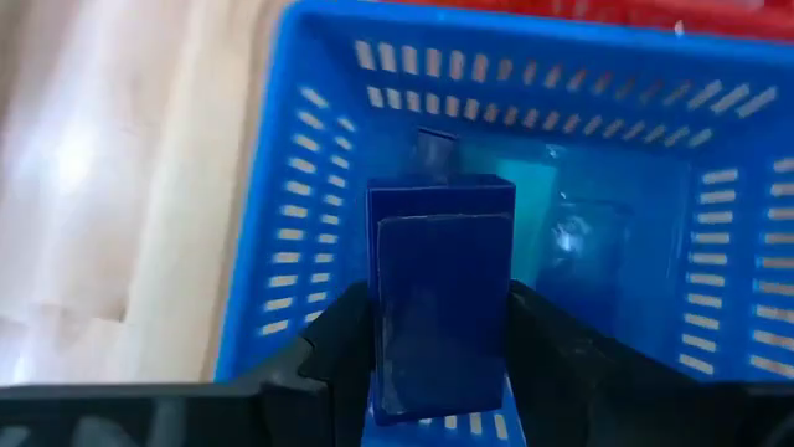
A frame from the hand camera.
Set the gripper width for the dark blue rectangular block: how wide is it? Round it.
3 centimetres

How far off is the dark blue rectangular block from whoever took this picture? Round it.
9 centimetres

